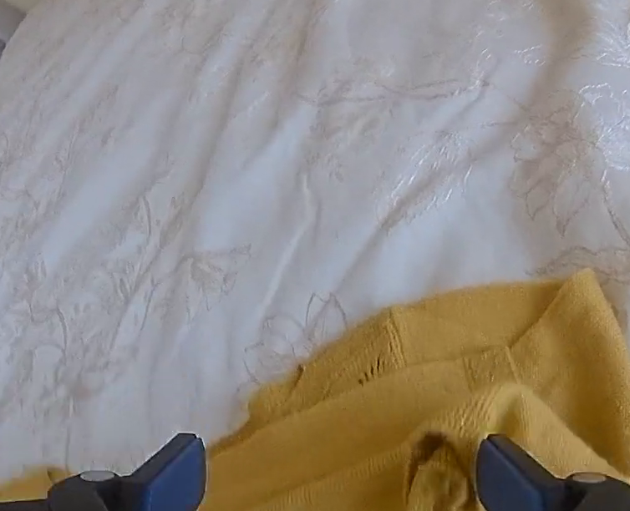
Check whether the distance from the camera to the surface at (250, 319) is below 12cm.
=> no
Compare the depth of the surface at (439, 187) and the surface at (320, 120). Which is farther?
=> the surface at (320, 120)
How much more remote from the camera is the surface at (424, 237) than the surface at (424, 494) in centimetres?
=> 7.5cm
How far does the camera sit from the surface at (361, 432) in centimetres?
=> 21.5cm
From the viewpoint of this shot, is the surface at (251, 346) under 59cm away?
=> yes
